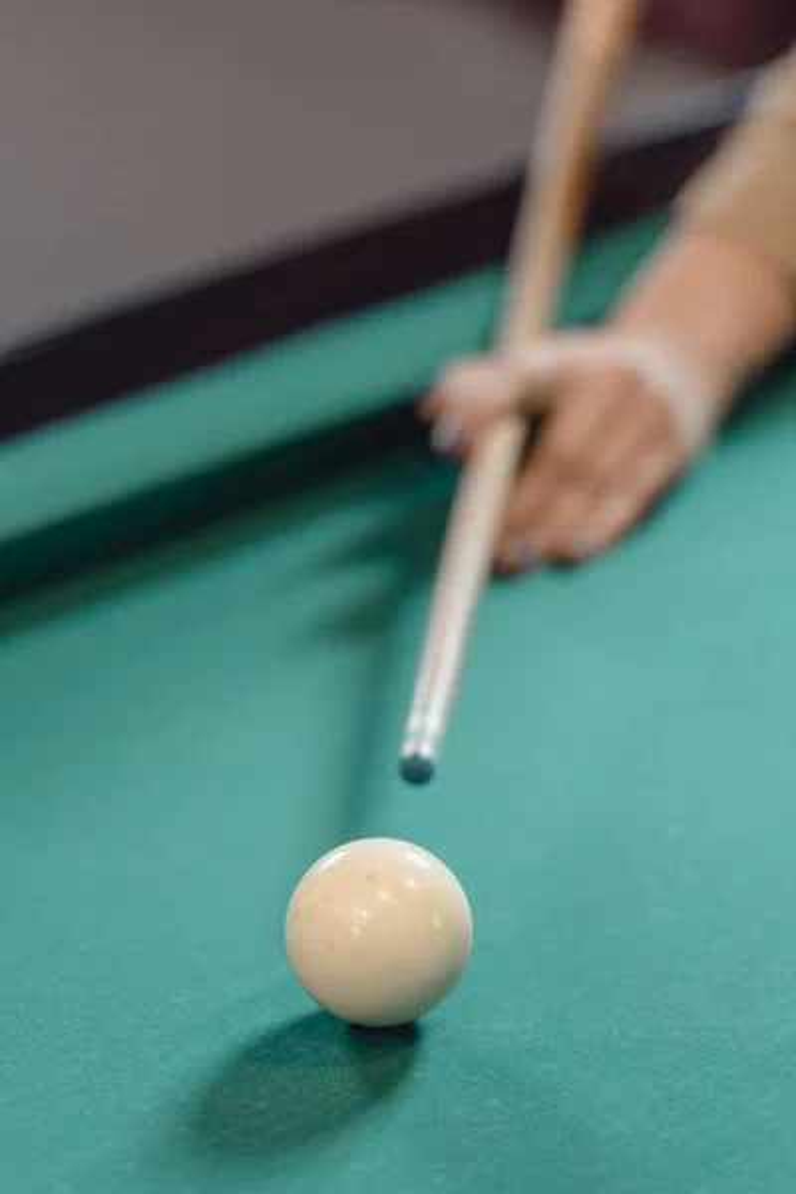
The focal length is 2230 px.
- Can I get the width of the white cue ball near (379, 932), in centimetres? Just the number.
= 5.7
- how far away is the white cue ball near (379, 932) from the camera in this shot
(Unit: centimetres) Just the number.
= 66.5
